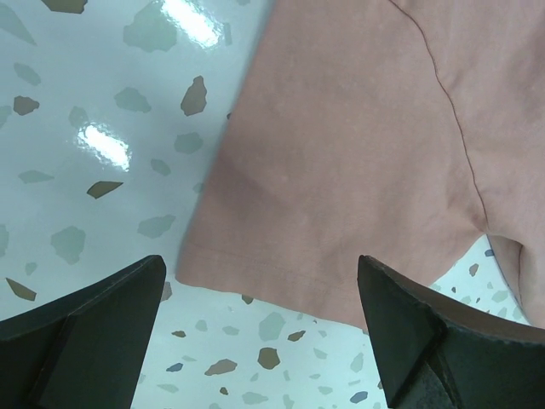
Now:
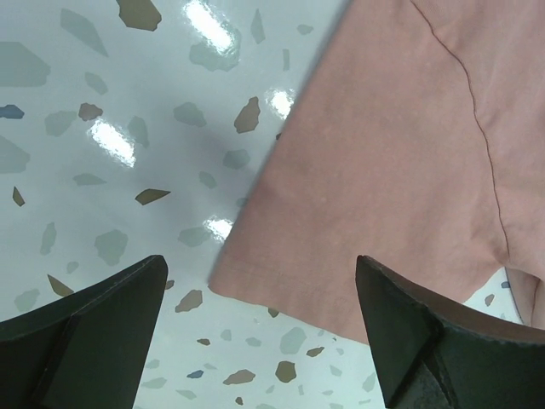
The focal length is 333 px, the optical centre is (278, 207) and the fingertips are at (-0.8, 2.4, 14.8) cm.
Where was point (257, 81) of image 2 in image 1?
[200, 59]
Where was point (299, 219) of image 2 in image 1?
[261, 200]
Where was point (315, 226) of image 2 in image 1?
[279, 206]
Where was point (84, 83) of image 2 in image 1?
[14, 74]
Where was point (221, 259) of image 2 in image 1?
[185, 248]
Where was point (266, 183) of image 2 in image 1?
[223, 166]
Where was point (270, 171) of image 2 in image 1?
[225, 153]
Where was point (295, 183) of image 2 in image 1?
[252, 164]
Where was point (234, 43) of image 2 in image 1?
[170, 19]
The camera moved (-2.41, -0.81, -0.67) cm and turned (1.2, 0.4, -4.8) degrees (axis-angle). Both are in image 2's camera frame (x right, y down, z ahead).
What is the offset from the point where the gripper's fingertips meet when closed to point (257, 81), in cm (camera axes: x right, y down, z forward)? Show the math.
Same point in image 1: (200, 59)
Lens distortion: small
With the camera's turn undone = (200, 59) rotated by (-1.2, -0.4, 4.8) degrees = (211, 61)
Parallax in x = 211 - 257 = -46 px
Pixels from centre = 211 - 278 = -67 px
Depth = (focal length · move right - pixels from centre · move ahead) / parallax = (333 · (-2.41) - (-67) · (-0.67)) / (-46) = (-802.53 - 44.89) / (-46) = -847.42 / (-46) = 18.4 cm
Right of the camera = (x - centre x) · depth / focal length = (257 - 278) · 18.4 / 333 = -1.2 cm
Down from the camera = (y - centre y) · depth / focal length = (81 - 207) · 18.4 / 333 = -7.0 cm
Offset = (right, down, depth) - fingertips = (-1.2, -7.0, 18.4) - (-0.8, 2.4, 14.8) = (-0.4, -9.4, 3.6) cm
Between the fingers? no
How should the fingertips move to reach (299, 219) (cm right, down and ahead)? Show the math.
Same point in image 1: (261, 200)
Lens distortion: small
With the camera's turn undone = (261, 200) rotated by (-1.2, -0.4, 4.8) degrees = (259, 205)
Parallax in x = 259 - 299 = -40 px
Pixels from centre = 259 - 278 = -19 px
Depth = (focal length · move right - pixels from centre · move ahead) / parallax = (333 · (-2.41) - (-19) · (-0.67)) / (-40) = (-802.53 - 12.73) / (-40) = -815.26 / (-40) = 20.4 cm
Right of the camera = (x - centre x) · depth / focal length = (299 - 278) · 20.4 / 333 = 1.3 cm
Down from the camera = (y - centre y) · depth / focal length = (219 - 207) · 20.4 / 333 = 0.7 cm
Offset = (right, down, depth) - fingertips = (1.3, 0.7, 20.4) - (-0.8, 2.4, 14.8) = (2.1, -1.7, 5.6) cm
Between the fingers? no
